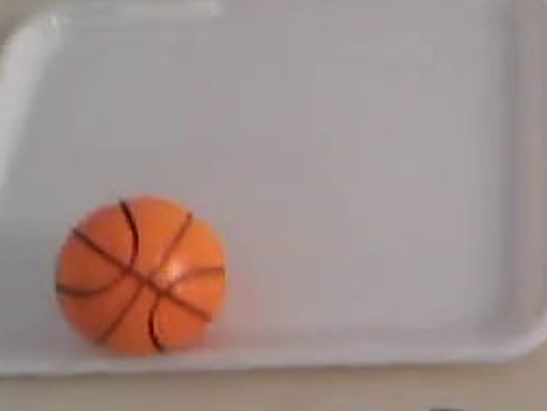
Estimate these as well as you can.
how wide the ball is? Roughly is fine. 6 centimetres
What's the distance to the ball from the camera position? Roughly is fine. 36 centimetres
